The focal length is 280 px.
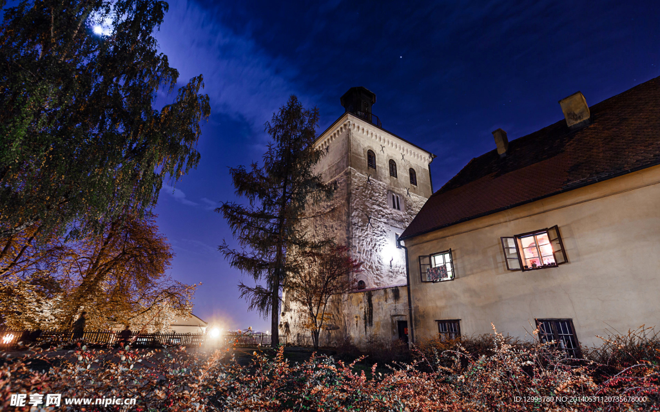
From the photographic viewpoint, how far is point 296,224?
15023mm

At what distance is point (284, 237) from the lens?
14266 mm

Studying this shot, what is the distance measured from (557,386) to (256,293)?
11464 millimetres

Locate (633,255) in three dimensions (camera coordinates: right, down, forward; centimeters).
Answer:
(910, 150, 839)

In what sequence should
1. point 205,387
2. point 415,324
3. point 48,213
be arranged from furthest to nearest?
1. point 415,324
2. point 48,213
3. point 205,387

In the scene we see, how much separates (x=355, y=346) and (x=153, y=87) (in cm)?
1538

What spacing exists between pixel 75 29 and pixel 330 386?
12.0 meters

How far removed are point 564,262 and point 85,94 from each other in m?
16.4

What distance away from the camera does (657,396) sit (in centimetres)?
410

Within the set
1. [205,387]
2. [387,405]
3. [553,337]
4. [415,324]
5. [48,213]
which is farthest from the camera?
[415,324]

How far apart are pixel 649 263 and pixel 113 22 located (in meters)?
18.8

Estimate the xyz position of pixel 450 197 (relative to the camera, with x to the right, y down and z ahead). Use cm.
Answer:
(655, -44, 1527)

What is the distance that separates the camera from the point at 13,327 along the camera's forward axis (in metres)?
11.8

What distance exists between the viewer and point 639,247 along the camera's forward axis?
835 cm

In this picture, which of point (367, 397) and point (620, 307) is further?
point (620, 307)

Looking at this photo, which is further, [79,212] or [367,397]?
[79,212]

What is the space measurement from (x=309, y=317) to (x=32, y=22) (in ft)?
62.1

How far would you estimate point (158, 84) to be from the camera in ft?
34.8

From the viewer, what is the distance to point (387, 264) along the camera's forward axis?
73.6ft

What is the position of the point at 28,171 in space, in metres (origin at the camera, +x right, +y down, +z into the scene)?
(-7.93, -0.91, 7.38)

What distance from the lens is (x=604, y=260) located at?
29.0 feet

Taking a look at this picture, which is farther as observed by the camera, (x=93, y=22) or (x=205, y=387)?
(x=93, y=22)

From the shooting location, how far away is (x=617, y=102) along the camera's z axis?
39.7 ft
